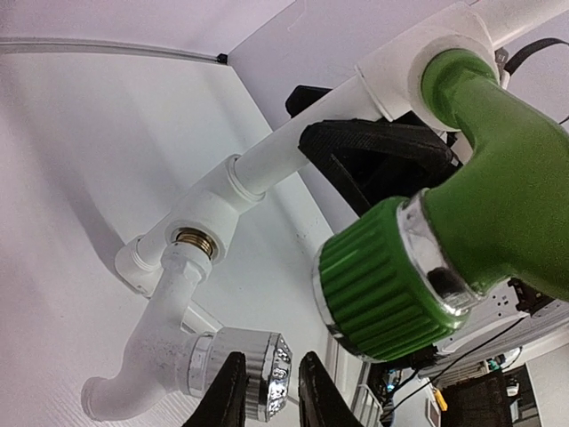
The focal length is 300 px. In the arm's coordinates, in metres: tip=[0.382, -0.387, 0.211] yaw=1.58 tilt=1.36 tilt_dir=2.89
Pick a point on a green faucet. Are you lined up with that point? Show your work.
Green faucet: at (479, 197)
Spot straight below the gripper: (266, 363)
Gap right in the image ~ -0.030 m (as if seen from straight overhead; perspective puts the point's pixel right of the landing spot)
Gap up in the image ~ 0.006 m
Image right, in the arm's axes = (cos(yaw), sin(yaw)) = (cos(1.58), sin(1.58)) = (-0.009, 1.000)
Image up, in the arm's axes = (-sin(yaw), cos(yaw)) = (-1.000, -0.009)
Move = gap right * image right + gap up * image up = -0.030 * (-0.009, 1.000) + 0.006 * (-1.000, -0.009) = (-0.006, -0.030) m
Target = tip + move = (0.382, -0.387) + (-0.006, -0.030) = (0.376, -0.417) m
Length of the move = sqrt((-0.006)**2 + (-0.030)**2) = 0.031 m
Lined up (within 0.02 m)? 0.031 >= 0.02, so no
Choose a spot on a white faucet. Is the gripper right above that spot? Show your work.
White faucet: at (152, 355)
Spot straight below the gripper: (266, 363)
Gap right in the image ~ -0.021 m
Gap up in the image ~ 0.003 m
Image right, in the arm's axes = (cos(yaw), sin(yaw)) = (cos(1.58), sin(1.58)) = (-0.009, 1.000)
Image up, in the arm's axes = (-sin(yaw), cos(yaw)) = (-1.000, -0.009)
Move = gap right * image right + gap up * image up = -0.021 * (-0.009, 1.000) + 0.003 * (-1.000, -0.009) = (-0.003, -0.021) m
Target = tip + move = (0.382, -0.387) + (-0.003, -0.021) = (0.379, -0.408) m
Length of the move = sqrt((-0.003)**2 + (-0.021)**2) = 0.021 m
Lined up (within 0.02 m)? 0.021 >= 0.02, so no
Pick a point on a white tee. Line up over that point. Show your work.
White tee: at (396, 71)
Spot straight below the gripper: (266, 363)
Gap right in the image ~ -0.020 m (as if seen from straight overhead; perspective puts the point's pixel right of the landing spot)
Gap up in the image ~ 0.086 m
Image right, in the arm's axes = (cos(yaw), sin(yaw)) = (cos(1.58), sin(1.58)) = (-0.009, 1.000)
Image up, in the arm's axes = (-sin(yaw), cos(yaw)) = (-1.000, -0.009)
Move = gap right * image right + gap up * image up = -0.020 * (-0.009, 1.000) + 0.086 * (-1.000, -0.009) = (-0.086, -0.021) m
Target = tip + move = (0.382, -0.387) + (-0.086, -0.021) = (0.296, -0.408) m
Length of the move = sqrt((-0.086)**2 + (-0.021)**2) = 0.089 m
Lined up before the move (within 0.02 m)? 0.089 >= 0.02, so no
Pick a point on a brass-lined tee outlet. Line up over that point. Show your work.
Brass-lined tee outlet: at (197, 240)
Spot straight below the gripper: (266, 363)
Gap right in the image ~ -0.012 m
Gap up in the image ~ 0.068 m
Image right, in the arm's axes = (cos(yaw), sin(yaw)) = (cos(1.58), sin(1.58)) = (-0.009, 1.000)
Image up, in the arm's axes = (-sin(yaw), cos(yaw)) = (-1.000, -0.009)
Move = gap right * image right + gap up * image up = -0.012 * (-0.009, 1.000) + 0.068 * (-1.000, -0.009) = (-0.068, -0.013) m
Target = tip + move = (0.382, -0.387) + (-0.068, -0.013) = (0.314, -0.400) m
Length of the move = sqrt((-0.068)**2 + (-0.013)**2) = 0.069 m
Lined up before the move (within 0.02 m)? 0.069 >= 0.02, so no
